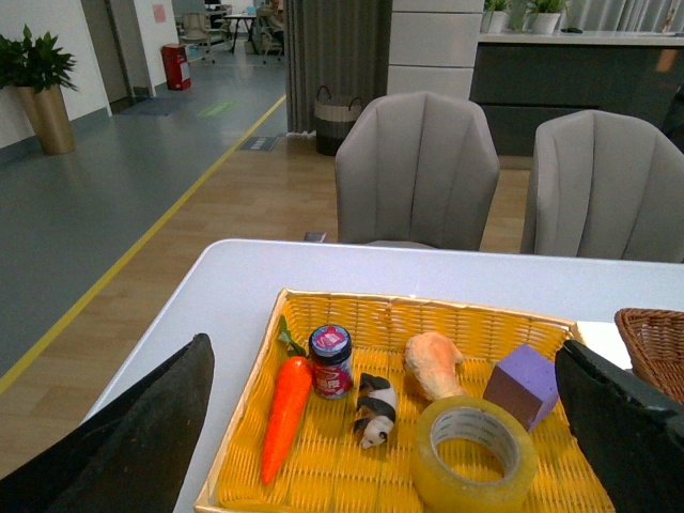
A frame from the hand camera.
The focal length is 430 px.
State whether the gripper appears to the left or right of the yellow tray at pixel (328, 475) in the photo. right
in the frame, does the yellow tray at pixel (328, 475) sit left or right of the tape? left
